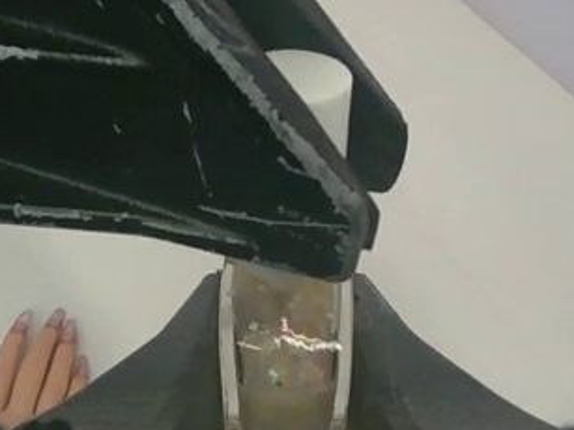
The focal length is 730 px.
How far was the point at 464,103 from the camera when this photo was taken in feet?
2.430

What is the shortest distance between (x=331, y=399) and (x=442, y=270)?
0.526 m

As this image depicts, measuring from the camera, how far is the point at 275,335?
0.360 ft

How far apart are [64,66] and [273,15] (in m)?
0.027

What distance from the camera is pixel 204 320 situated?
11.5 centimetres

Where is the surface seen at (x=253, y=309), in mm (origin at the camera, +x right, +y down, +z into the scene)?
(-5, 14, 110)

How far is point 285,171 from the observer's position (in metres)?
0.092

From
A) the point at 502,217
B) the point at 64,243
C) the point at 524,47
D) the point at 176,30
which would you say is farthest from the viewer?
the point at 524,47

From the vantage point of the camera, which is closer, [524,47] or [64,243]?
[64,243]

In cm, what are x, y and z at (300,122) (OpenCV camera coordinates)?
(0.2, -1.1, 8.9)

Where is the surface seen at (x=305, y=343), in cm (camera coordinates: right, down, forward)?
(0.3, 1.9, 11.0)

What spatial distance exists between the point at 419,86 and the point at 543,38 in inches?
5.74

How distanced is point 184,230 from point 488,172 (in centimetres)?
62.9

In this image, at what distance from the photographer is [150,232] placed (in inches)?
3.88

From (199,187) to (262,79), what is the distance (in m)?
0.017

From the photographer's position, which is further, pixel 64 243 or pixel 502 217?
pixel 502 217

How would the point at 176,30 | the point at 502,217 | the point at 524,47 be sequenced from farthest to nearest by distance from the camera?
the point at 524,47
the point at 502,217
the point at 176,30

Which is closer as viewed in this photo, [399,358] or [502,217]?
[399,358]

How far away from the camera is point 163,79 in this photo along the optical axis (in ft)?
0.288

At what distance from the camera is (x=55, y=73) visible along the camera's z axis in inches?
3.51

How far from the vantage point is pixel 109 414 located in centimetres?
8.0

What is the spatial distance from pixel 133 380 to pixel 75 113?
0.034 m

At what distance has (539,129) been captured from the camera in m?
0.730
